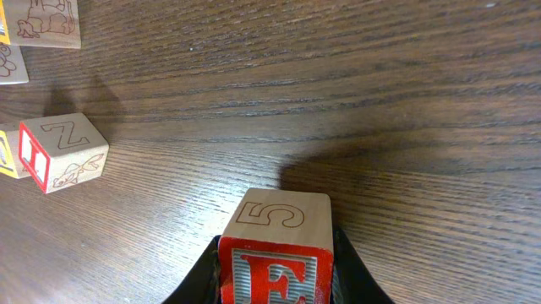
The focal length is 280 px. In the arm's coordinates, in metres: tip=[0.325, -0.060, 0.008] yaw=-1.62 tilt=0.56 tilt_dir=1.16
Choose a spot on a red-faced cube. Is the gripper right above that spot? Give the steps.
Red-faced cube: at (275, 247)
Going straight down, the gripper lands at: (289, 228)
Gap right in the picture ~ 0.013 m, after correcting for the viewing angle (in raw pixels, the point is left of the landing spot)
Gap up in the picture ~ 0.016 m, after correcting for the viewing angle (in raw pixels, the point is below the landing spot)
Picture right, in the arm's axes = (cos(yaw), sin(yaw)) = (cos(-1.62), sin(-1.62)) = (-0.049, -0.999)
Picture up, in the arm's axes = (-sin(yaw), cos(yaw)) = (0.999, -0.049)
Move = gap right * picture right + gap up * picture up = 0.013 * (-0.049, -0.999) + 0.016 * (0.999, -0.049) = (0.015, -0.014) m
Goal = tip + move = (0.325, -0.060) + (0.015, -0.014) = (0.340, -0.074) m
Length of the move = sqrt(0.015**2 + (-0.014)**2) = 0.021 m
Lined up (within 0.02 m)? 0.021 >= 0.02, so no
